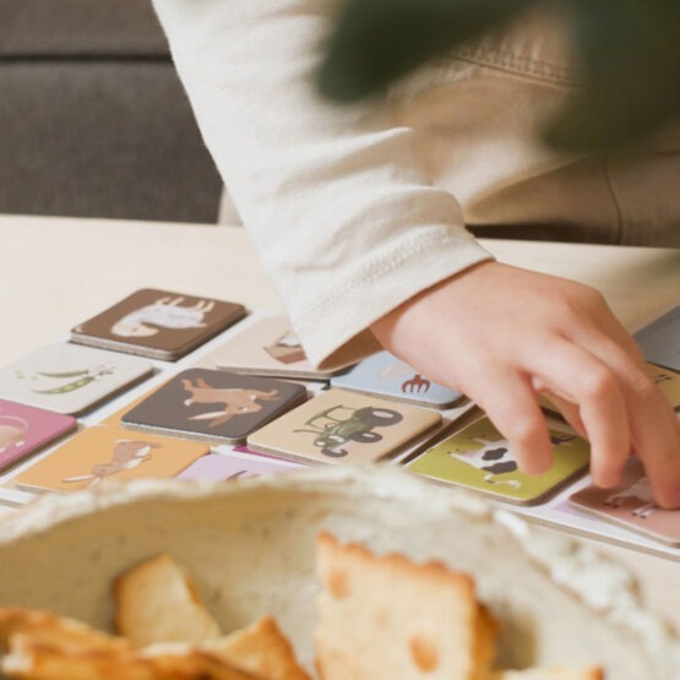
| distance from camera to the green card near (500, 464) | 58 centimetres |
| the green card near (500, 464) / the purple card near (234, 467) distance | 8 centimetres |
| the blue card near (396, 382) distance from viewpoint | 65 centimetres |
